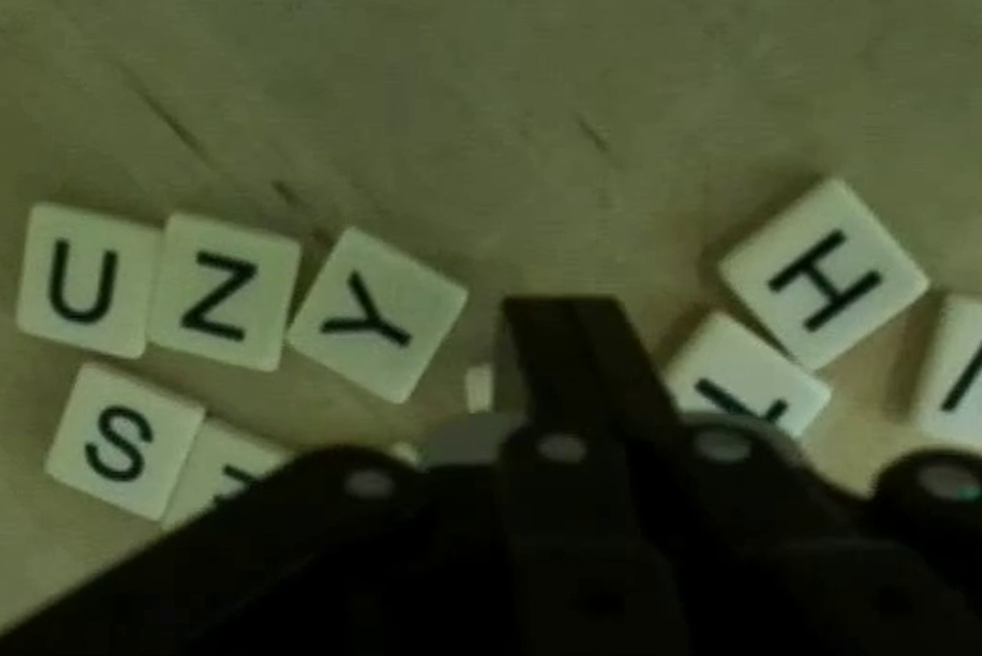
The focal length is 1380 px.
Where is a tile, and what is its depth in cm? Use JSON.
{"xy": [825, 273], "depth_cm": 17.4}
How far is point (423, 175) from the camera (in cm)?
18.3
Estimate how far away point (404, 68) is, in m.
0.18
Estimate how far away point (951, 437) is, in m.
0.18
